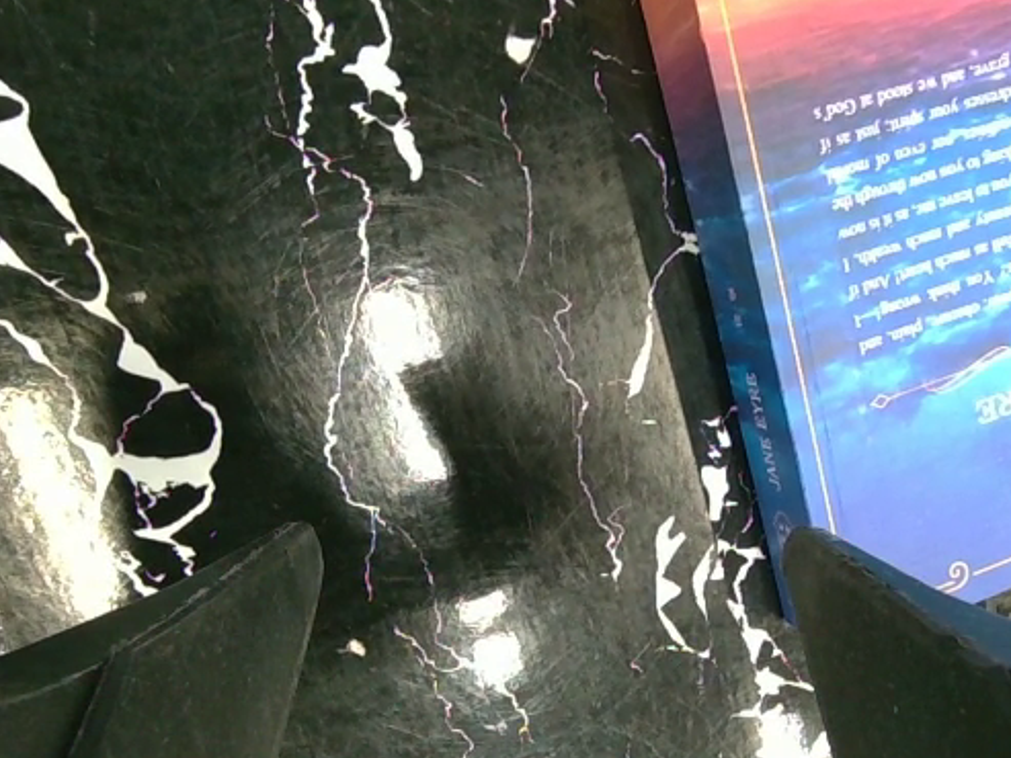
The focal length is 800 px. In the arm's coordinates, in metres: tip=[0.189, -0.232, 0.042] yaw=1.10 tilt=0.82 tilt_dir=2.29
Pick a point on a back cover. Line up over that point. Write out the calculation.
Back cover: at (960, 142)
Going straight down, the gripper lands at: (504, 515)
Error right in the picture ≈ 0.094 m
Error up in the picture ≈ 0.084 m
Picture right, in the arm's axes = (cos(yaw), sin(yaw)) = (cos(1.10), sin(1.10)) = (0.454, 0.891)
Picture up, in the arm's axes = (-sin(yaw), cos(yaw)) = (-0.891, 0.454)
Move = error right * picture right + error up * picture up = 0.094 * (0.454, 0.891) + 0.084 * (-0.891, 0.454) = (-0.032, 0.122) m
New position = tip + move = (0.189, -0.232) + (-0.032, 0.122) = (0.157, -0.110) m
Length of the move = sqrt((-0.032)^2 + 0.122^2) = 0.126 m
Lined up to begin with (within 0.02 m)? 0.126 >= 0.02, so no
